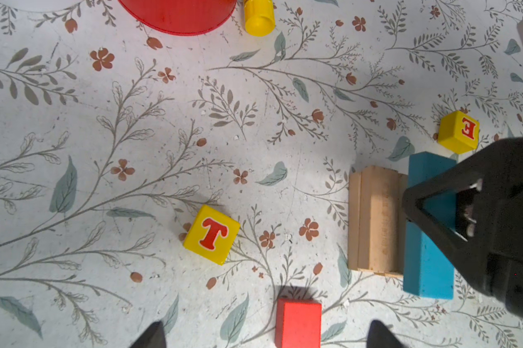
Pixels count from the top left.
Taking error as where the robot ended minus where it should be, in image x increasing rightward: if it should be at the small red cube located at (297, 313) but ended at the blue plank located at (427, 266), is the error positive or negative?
positive

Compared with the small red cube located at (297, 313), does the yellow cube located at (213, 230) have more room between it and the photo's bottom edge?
yes

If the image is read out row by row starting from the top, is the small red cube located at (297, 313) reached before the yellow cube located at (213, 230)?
no

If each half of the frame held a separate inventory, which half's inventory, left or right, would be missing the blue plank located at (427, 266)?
left

